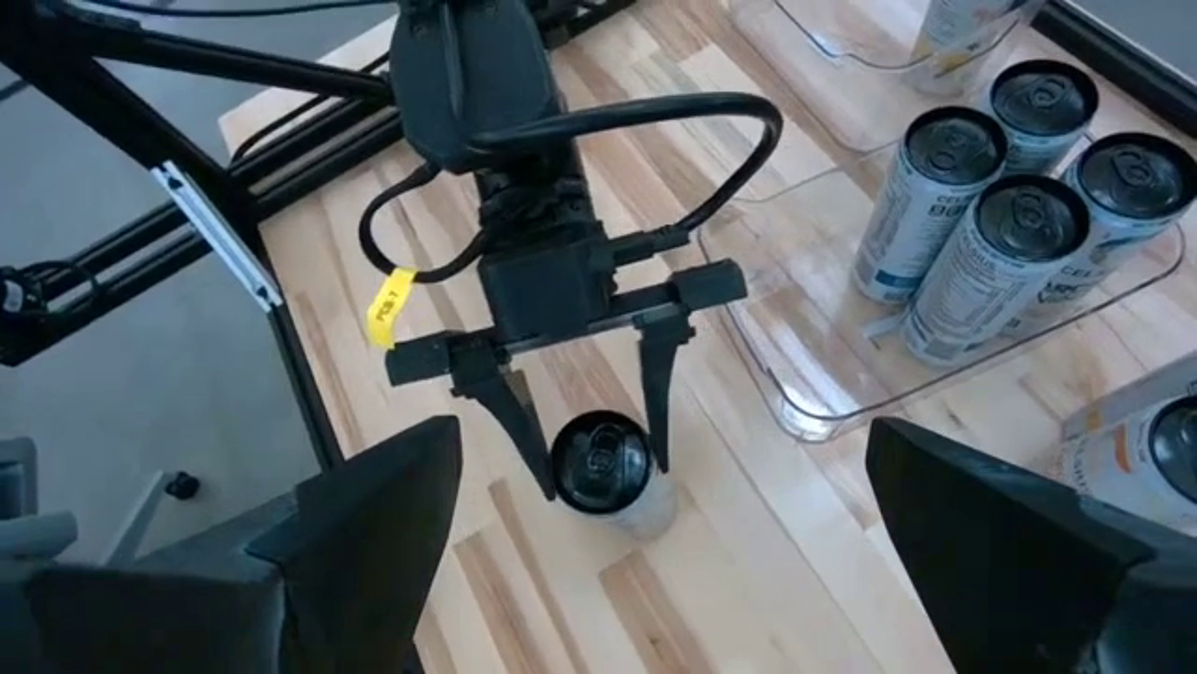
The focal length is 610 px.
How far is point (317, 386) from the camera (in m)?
0.550
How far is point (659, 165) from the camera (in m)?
0.571
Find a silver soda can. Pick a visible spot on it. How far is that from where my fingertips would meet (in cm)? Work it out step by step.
Where the fingertips would meet: pixel (667, 445), depth ≈ 10.9 cm
Silver soda can: pixel (1040, 100), depth ≈ 34.2 cm
Forward = object depth - fingertip depth = 34.2 - 10.9 = 23.3 cm
Right of the fingertips ≈ 23.6 cm
Down from the fingertips ≈ -15.6 cm
Straight-line distance = √(forward² + right² + down²) = √(23.3² + 23.6² + (-15.6)²) = 36.6 cm
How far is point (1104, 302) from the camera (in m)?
0.447
